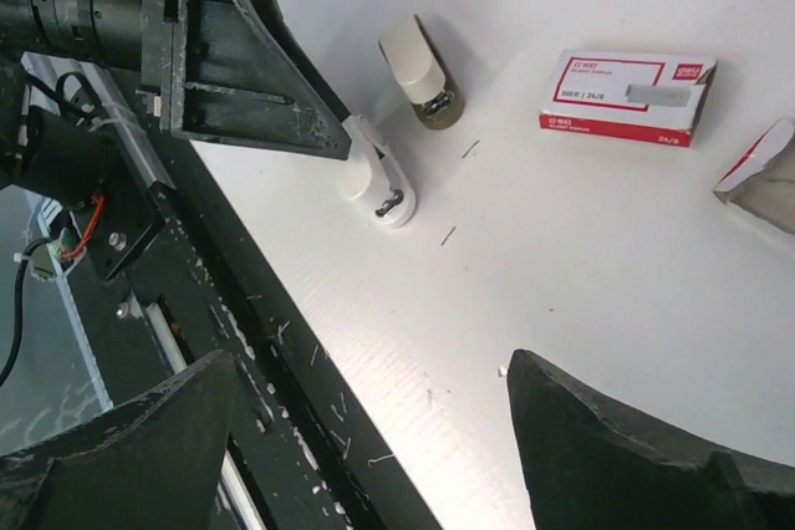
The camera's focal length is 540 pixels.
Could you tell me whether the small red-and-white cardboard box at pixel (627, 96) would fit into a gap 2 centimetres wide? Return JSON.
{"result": false}
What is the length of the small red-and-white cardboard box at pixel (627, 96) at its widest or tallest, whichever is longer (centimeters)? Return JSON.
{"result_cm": 6.5}
